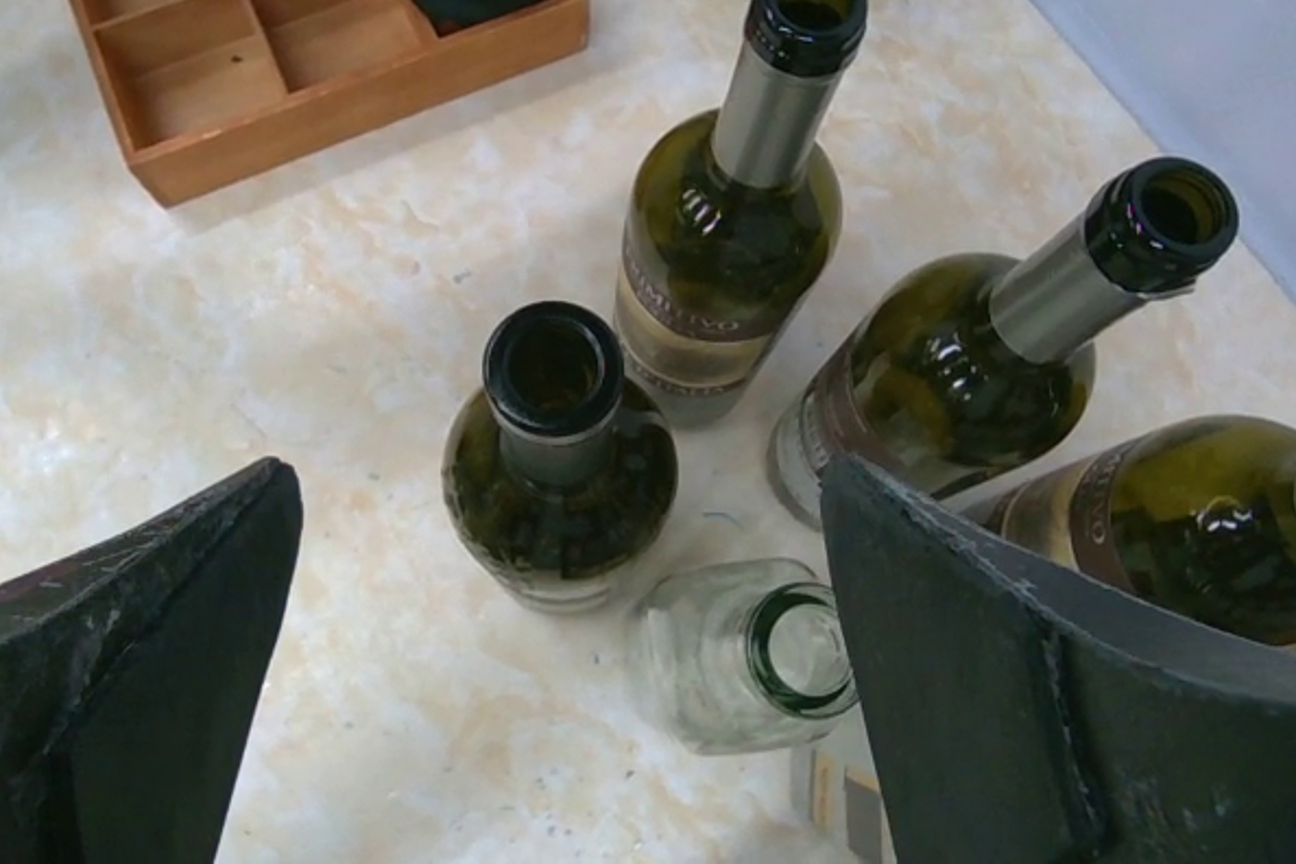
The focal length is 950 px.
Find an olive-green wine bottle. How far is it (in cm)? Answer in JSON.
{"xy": [736, 197], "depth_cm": 29.5}
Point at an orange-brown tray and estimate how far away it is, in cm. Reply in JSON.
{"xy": [267, 51], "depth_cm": 50.4}
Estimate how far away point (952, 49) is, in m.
0.568
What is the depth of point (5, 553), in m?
0.463
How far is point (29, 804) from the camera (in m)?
0.075
